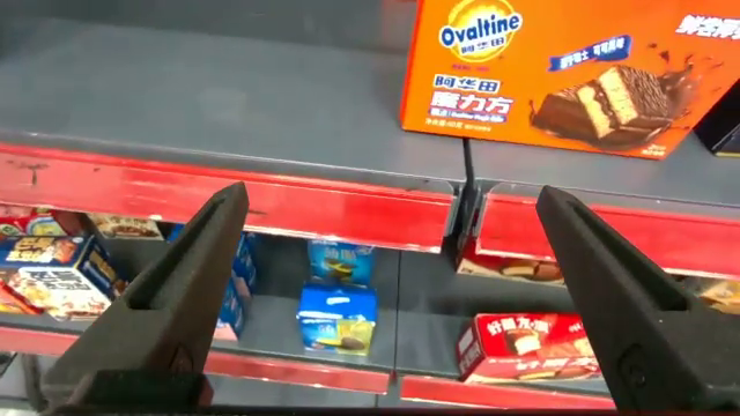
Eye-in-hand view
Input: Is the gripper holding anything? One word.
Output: No
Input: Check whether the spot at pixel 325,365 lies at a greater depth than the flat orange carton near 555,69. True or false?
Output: true
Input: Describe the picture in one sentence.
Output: Two dark gripper fingers reach toward grey store shelves with red front rails, with an orange Ovaltine box on the upper shelf and various colourful snack packages below.
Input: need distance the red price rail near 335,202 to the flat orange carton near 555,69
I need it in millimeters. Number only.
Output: 145
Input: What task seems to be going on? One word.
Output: Restocking
